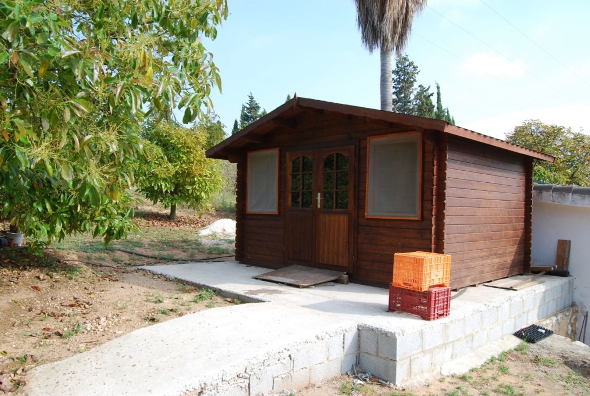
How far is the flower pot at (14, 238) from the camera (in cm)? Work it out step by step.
Opposite edges: (6, 234), (24, 234)
Physical size ≈ 32.4 cm
Apparent size = 24 - 6 = 18 px
Focal length ≈ 430 px
Depth = focal length · physical size / apparent size = 430 · 32.4 / 18 = 774.0 cm
